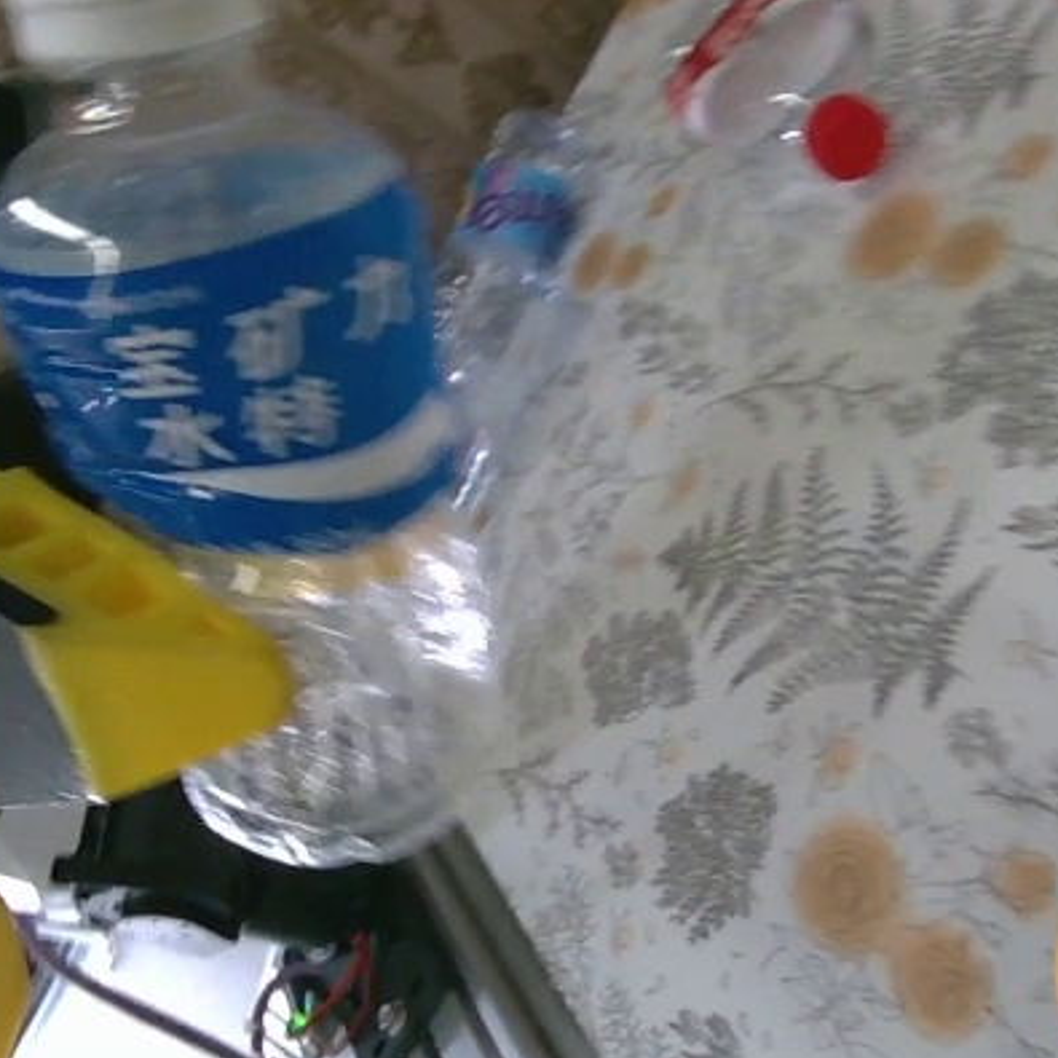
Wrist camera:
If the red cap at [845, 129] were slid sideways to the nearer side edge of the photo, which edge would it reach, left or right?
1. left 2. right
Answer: 2
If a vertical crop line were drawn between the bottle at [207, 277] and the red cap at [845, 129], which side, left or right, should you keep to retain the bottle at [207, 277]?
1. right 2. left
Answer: 2
